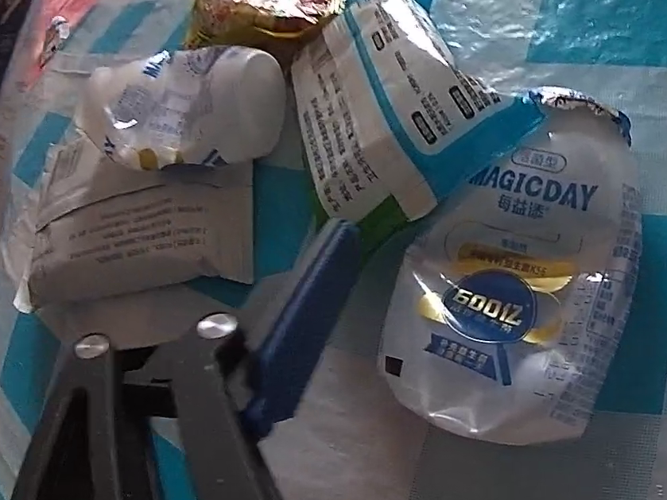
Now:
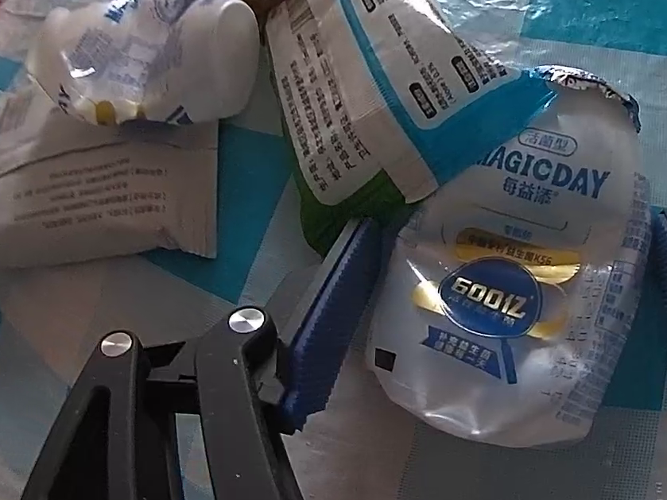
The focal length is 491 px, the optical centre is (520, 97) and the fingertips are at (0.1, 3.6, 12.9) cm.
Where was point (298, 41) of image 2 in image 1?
[318, 80]
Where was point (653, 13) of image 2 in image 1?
[655, 26]
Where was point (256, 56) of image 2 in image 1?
[282, 99]
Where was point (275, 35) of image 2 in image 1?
[299, 75]
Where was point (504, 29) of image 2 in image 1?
[510, 57]
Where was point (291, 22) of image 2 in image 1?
[312, 63]
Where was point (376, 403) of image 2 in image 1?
[389, 406]
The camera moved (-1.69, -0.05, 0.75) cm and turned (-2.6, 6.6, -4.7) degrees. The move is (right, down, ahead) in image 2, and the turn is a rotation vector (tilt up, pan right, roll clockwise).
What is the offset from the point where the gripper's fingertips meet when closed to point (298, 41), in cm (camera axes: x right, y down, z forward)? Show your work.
Match in image 1: (318, 80)
Lens distortion: large, but it mostly cancels out here
Corrected for the turn = (318, 80) rotated by (2.6, -6.6, 4.7) degrees = (251, 36)
Disparity in x = 251 - 298 = -47 px
Pixels from centre = 251 - 520 = -269 px
Depth = (focal length * move right - pixels from centre * move ahead) / disparity = (491 * (-1.69) - (-269) * 0.75) / (-47) = (-829.79 - (-201.75)) / (-47) = -628.04 / (-47) = 13.4 cm
Right of the camera ~ -6.6 cm
Down from the camera ~ -1.6 cm
From the fingertips = (right, down, depth) - fingertips = (-6.6, -1.6, 13.4) - (0.1, 3.6, 12.9) = (-6.7, -5.2, 0.5) cm
Between the fingers? no
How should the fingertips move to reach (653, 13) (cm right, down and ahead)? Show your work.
Match in image 1: (655, 26)
Lens distortion: small
Corrected for the turn = (655, 26) rotated by (2.6, -6.6, 4.7) degrees = (603, 14)
Disparity in x = 603 - 653 = -50 px
Pixels from centre = 603 - 520 = 83 px
Depth = (focal length * move right - pixels from centre * move ahead) / disparity = (491 * (-1.69) - 83 * 0.75) / (-50) = (-829.79 - 62.25) / (-50) = -892.04 / (-50) = 17.8 cm
Right of the camera ~ 5.0 cm
Down from the camera ~ -3.1 cm
From the fingertips = (right, down, depth) - fingertips = (5.0, -3.1, 17.8) - (0.1, 3.6, 12.9) = (4.9, -6.7, 4.9) cm
Between the fingers? no
